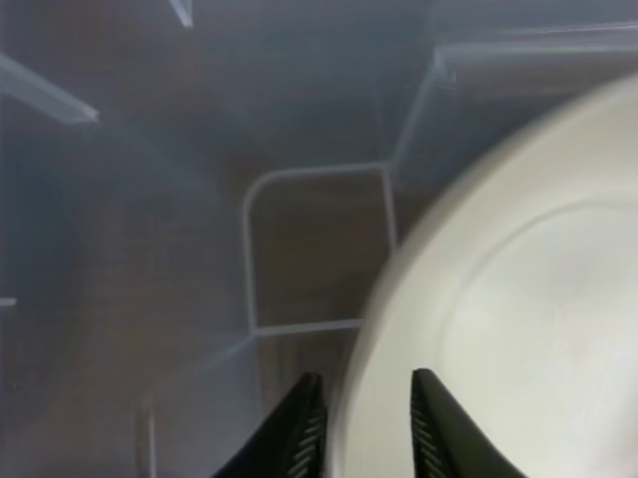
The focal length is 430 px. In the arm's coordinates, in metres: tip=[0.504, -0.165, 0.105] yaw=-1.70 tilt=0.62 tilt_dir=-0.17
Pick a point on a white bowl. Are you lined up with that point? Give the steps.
White bowl: pixel (585, 290)
Going straight down, the gripper lands at: (364, 348)
Offset right in the picture ≈ 0.084 m
Offset up in the picture ≈ 0.026 m
Picture right, in the arm's axes = (cos(yaw), sin(yaw)) = (cos(-1.70), sin(-1.70)) = (-0.129, -0.992)
Picture up, in the arm's axes = (-sin(yaw), cos(yaw)) = (0.992, -0.129)
Move = offset right × picture right + offset up × picture up = 0.084 × (-0.129, -0.992) + 0.026 × (0.992, -0.129) = (0.015, -0.087) m
Goal = tip + move = (0.504, -0.165) + (0.015, -0.087) = (0.519, -0.252) m
Distance to move = √(0.015² + (-0.087)²) = 0.088 m
Lined up (within 0.02 m)? 0.088 ≥ 0.02, so no
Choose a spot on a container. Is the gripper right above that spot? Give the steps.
Container: pixel (204, 170)
Going straight down, the gripper lands at: (364, 348)
Offset right in the picture ≈ -0.081 m
Offset up in the picture ≈ 0.085 m
Picture right, in the arm's axes = (cos(yaw), sin(yaw)) = (cos(-1.70), sin(-1.70)) = (-0.129, -0.992)
Picture up, in the arm's axes = (-sin(yaw), cos(yaw)) = (0.992, -0.129)
Move = offset right × picture right + offset up × picture up = -0.081 × (-0.129, -0.992) + 0.085 × (0.992, -0.129) = (0.095, 0.069) m
Goal = tip + move = (0.504, -0.165) + (0.095, 0.069) = (0.599, -0.096) m
Distance to move = √(0.095² + 0.069²) = 0.117 m
Lined up (within 0.02 m)? 0.117 ≥ 0.02, so no
